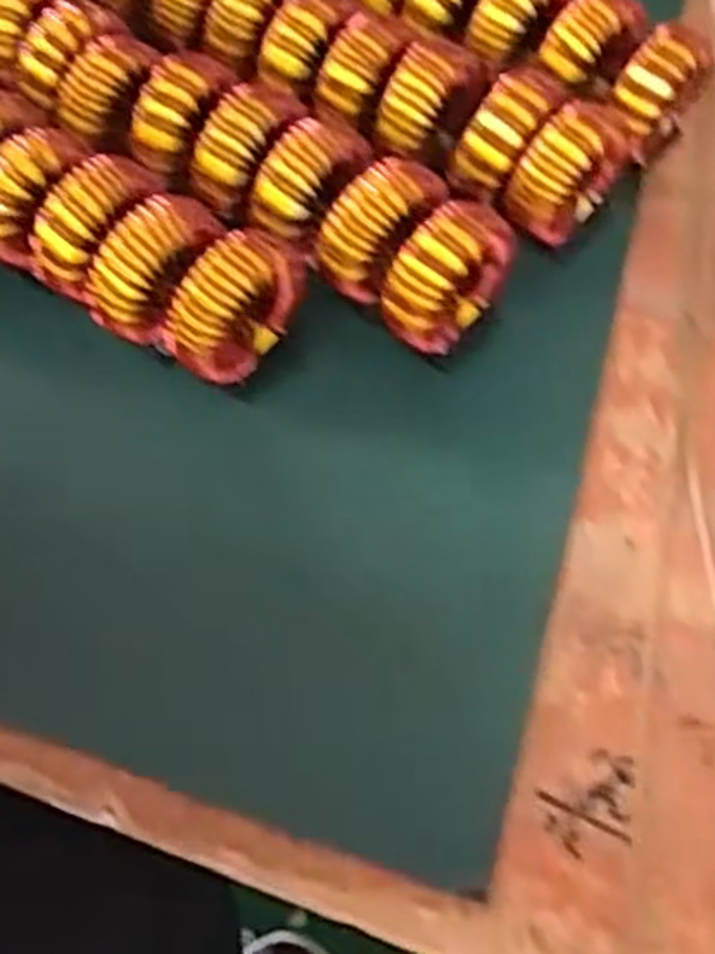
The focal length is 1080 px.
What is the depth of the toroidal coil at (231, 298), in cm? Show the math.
Edges: (276, 243), (187, 370)
True span ≈ 5.2 cm
Span in pixels = sqrt((276 - 187)^2 + (370 - 243)^2) = 155 px
Depth = focal length * true span / span in pixels = 1080 * 5.2 / 155 = 36.2 cm
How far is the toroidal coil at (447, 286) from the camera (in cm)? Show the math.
Edges: (491, 209), (402, 343)
True span ≈ 5.4 cm
Span in pixels = sqrt((491 - 402)^2 + (343 - 209)^2) = 161 px
Depth = focal length * true span / span in pixels = 1080 * 5.4 / 161 = 36.2 cm
